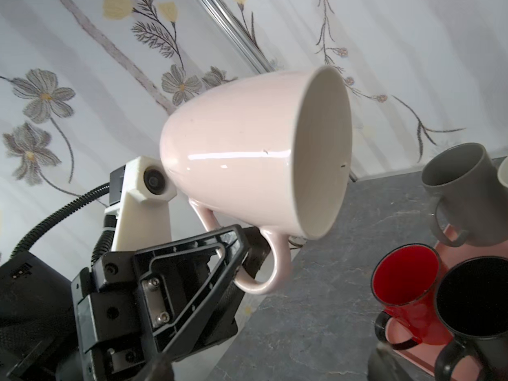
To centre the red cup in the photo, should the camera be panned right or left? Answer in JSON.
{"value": "right"}
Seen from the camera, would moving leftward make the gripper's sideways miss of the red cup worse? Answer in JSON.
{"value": "yes"}
